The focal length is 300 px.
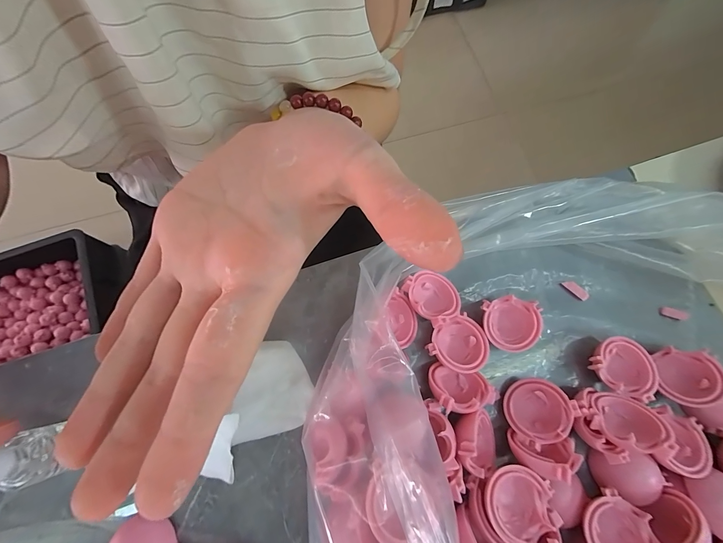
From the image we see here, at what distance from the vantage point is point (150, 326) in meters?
0.106

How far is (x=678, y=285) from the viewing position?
0.580ft

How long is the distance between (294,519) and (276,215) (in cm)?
14.7

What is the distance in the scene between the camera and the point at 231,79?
19.4 centimetres

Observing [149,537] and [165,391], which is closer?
[165,391]

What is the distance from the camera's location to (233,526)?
14.7cm

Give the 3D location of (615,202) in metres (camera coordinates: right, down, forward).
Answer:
(0.145, -0.039, 0.174)

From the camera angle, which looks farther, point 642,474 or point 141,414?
point 642,474

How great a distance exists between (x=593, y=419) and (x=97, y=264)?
1072 mm

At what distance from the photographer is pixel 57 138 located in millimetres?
179

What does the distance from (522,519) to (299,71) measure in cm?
27.3

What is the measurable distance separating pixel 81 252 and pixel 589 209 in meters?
1.001

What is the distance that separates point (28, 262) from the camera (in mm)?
768

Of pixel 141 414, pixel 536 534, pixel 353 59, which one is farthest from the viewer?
pixel 353 59

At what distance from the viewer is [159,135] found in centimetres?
20.6

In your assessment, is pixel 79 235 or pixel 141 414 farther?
pixel 79 235

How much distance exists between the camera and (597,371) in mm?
158

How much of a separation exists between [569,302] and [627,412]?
0.197 ft

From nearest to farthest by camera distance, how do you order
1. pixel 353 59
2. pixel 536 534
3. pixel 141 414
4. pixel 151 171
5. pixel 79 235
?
pixel 141 414
pixel 536 534
pixel 353 59
pixel 151 171
pixel 79 235

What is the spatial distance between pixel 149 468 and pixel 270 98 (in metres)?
0.221

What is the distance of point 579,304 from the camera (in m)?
0.180

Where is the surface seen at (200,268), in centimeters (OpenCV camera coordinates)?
(-5.5, -0.1, 10.4)

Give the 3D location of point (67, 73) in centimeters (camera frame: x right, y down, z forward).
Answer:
(-15.9, -10.7, 16.5)
